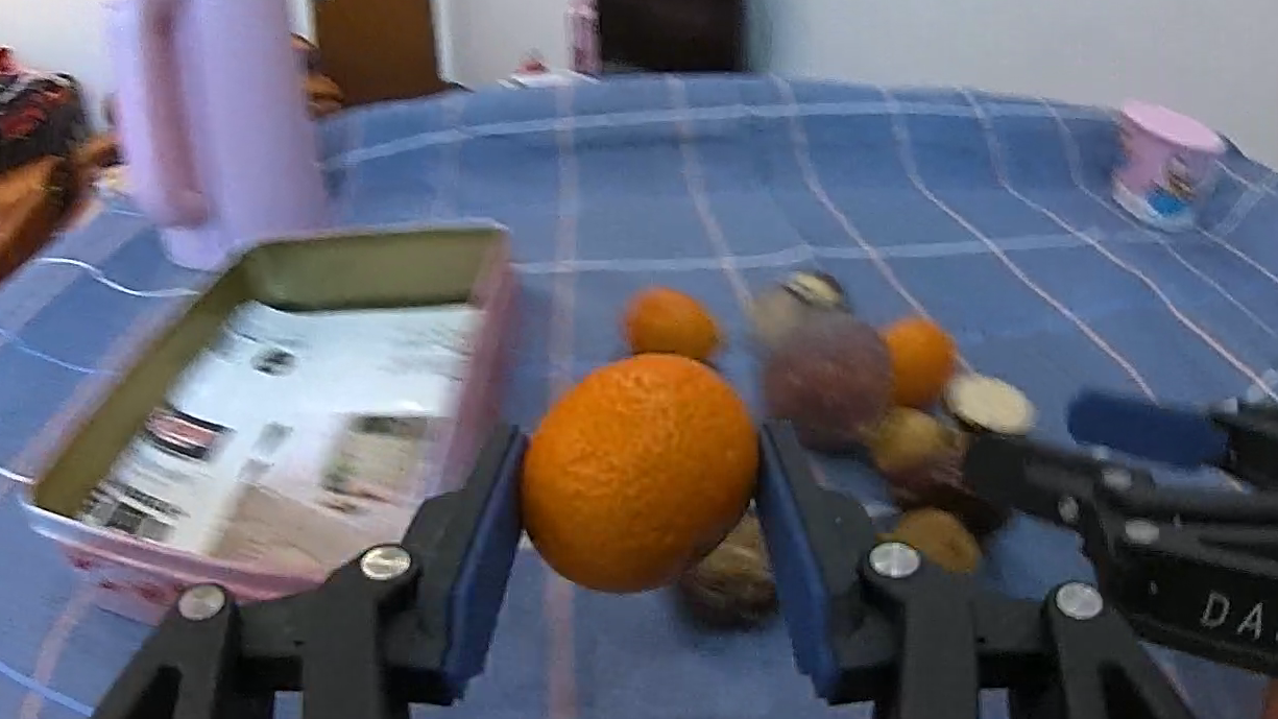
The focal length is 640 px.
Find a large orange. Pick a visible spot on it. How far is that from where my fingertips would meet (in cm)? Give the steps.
Where the fingertips would meet: pixel (639, 444), depth ~ 13.1 cm
Large orange: pixel (641, 471), depth ~ 9.8 cm
Ahead = object depth - fingertip depth = 9.8 - 13.1 = -3.3 cm
Right of the fingertips ~ 0.0 cm
Down from the fingertips ~ -0.4 cm
Distance = sqrt(ahead**2 + right**2 + down**2) = sqrt((-3.3)**2 + 0.0**2 + (-0.4)**2) = 3.3 cm
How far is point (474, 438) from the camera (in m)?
0.196
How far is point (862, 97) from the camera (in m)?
0.493
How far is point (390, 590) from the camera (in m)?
0.070
